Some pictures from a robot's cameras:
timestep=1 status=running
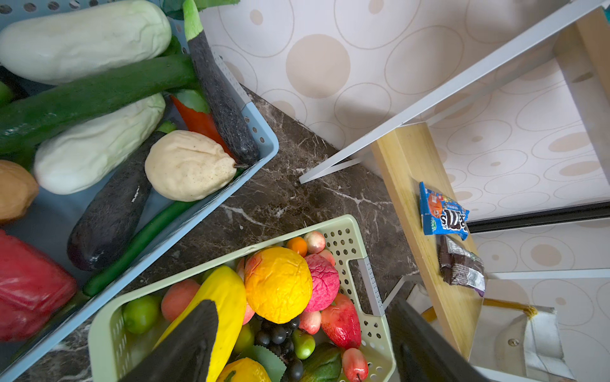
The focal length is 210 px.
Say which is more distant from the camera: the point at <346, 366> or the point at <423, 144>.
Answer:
point at <423, 144>
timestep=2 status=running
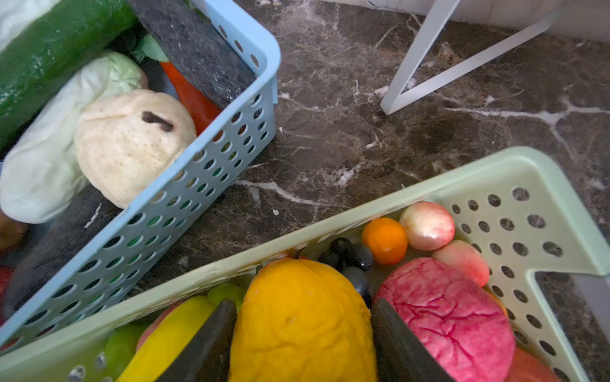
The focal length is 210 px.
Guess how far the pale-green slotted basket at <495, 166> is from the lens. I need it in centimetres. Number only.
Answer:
10.7
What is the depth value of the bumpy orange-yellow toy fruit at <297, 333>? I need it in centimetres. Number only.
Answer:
7.1
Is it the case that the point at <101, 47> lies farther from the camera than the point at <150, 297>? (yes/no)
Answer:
yes
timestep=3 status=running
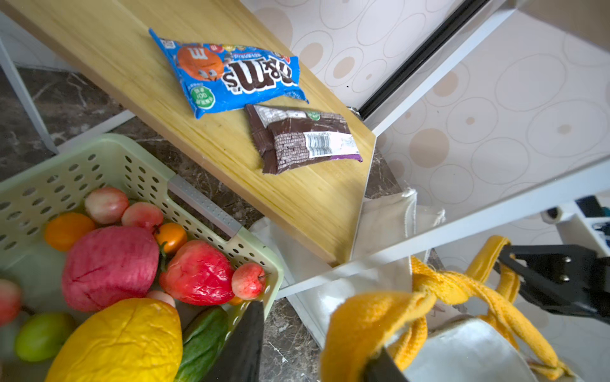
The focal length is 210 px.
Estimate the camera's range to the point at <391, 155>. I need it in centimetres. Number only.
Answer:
70.2
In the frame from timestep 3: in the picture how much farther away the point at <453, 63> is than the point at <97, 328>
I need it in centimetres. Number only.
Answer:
9.1
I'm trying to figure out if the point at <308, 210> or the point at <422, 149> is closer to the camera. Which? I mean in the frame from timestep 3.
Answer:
point at <308, 210>
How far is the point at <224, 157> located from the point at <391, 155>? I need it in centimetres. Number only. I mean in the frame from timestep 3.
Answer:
65.8
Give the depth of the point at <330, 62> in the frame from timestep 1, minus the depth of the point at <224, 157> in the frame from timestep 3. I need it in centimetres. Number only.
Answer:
18.4
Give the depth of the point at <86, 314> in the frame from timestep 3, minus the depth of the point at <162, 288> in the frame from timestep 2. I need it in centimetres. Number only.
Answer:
9.1
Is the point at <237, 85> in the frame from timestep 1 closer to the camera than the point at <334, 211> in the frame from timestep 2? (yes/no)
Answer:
no
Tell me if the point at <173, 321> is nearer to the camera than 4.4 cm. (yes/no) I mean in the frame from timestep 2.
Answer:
no
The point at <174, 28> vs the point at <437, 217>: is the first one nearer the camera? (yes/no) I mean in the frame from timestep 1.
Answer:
yes
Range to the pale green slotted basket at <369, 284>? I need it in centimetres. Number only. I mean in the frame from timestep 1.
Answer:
31.1
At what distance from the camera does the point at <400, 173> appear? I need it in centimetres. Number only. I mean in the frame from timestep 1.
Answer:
28.0
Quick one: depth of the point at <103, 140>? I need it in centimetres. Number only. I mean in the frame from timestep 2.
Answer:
10.7
